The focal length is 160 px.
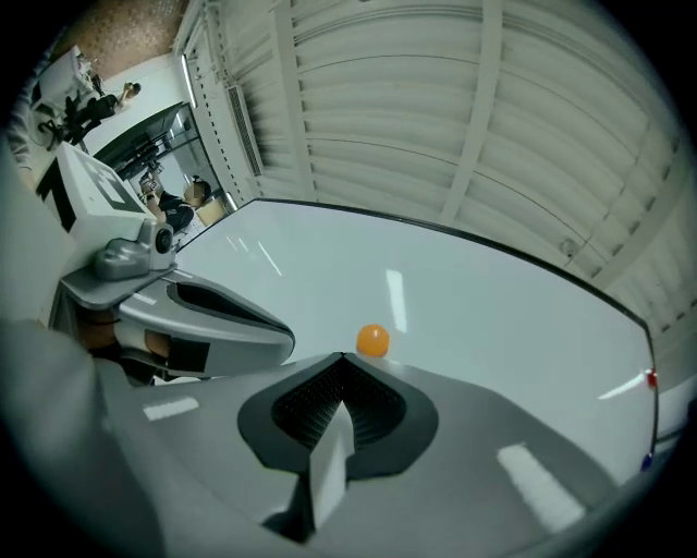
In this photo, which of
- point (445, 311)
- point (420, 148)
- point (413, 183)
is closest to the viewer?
point (445, 311)

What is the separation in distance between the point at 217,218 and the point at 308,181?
13.460ft

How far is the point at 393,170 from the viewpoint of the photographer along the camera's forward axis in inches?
51.06

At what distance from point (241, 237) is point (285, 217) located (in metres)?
0.13

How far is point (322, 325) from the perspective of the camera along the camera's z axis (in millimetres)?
178

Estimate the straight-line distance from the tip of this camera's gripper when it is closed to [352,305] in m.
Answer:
0.09

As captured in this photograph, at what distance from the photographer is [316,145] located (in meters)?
1.55

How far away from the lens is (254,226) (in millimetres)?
408

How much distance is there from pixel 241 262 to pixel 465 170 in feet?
4.26

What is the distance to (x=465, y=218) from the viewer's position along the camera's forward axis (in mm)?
1174

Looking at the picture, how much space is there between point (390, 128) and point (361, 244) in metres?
1.40

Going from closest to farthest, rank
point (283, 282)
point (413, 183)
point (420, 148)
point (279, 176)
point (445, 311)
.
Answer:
point (445, 311), point (283, 282), point (420, 148), point (413, 183), point (279, 176)

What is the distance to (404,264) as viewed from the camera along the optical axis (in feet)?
0.71

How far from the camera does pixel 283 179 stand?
2318 millimetres

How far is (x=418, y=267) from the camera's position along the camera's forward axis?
0.21 meters

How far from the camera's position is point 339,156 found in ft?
4.95

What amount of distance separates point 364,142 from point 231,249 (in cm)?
151.2

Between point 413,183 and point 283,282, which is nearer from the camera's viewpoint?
point 283,282

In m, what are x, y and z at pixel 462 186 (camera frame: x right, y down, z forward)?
(0.795, -0.602, 0.924)

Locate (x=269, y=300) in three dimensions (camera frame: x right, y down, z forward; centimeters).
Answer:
(-10.8, 3.7, 21.7)

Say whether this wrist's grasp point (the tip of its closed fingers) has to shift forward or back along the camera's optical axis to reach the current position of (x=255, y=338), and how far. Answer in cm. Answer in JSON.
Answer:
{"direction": "back", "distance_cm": 2.3}

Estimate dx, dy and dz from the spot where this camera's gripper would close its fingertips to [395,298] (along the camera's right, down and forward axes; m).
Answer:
(0.062, -0.026, 0.072)

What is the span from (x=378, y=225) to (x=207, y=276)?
36.9 centimetres

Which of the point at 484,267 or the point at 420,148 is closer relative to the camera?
the point at 484,267

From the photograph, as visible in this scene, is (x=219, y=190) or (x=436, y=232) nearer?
(x=436, y=232)

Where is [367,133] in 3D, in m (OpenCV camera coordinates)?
(0.179, -1.228, 1.178)

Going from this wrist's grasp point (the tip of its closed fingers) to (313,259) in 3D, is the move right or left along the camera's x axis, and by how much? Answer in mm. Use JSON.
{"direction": "left", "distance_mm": 47}
